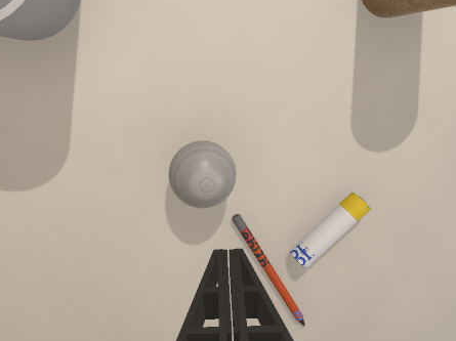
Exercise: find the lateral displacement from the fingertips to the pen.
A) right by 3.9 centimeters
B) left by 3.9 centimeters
A)
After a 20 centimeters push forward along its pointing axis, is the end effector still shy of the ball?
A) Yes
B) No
B)
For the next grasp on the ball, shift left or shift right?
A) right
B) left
B)
